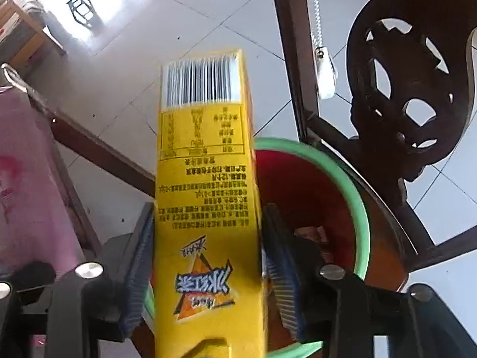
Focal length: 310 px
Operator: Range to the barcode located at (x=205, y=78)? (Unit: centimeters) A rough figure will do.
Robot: About 12 centimeters from the camera.
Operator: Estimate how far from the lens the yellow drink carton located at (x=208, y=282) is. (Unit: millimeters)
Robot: It's roughly 97 millimeters from the lens.
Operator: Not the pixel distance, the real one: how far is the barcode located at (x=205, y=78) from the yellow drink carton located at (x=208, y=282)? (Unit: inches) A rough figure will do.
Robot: My estimate is 3 inches.
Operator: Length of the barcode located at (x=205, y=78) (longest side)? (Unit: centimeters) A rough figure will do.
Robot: Around 3 centimeters long.
